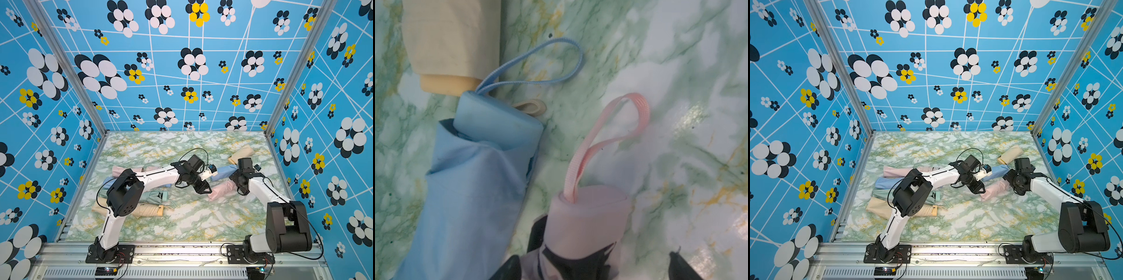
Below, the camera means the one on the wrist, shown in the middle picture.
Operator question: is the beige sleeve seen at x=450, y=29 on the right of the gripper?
No.

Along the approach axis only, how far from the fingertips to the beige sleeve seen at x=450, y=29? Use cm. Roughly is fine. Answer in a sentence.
Only counting the approach direction, the beige sleeve seen at x=450, y=29 is forward of the fingertip plane by 8 cm.

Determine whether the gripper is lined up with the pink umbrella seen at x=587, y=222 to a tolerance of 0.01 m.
No.

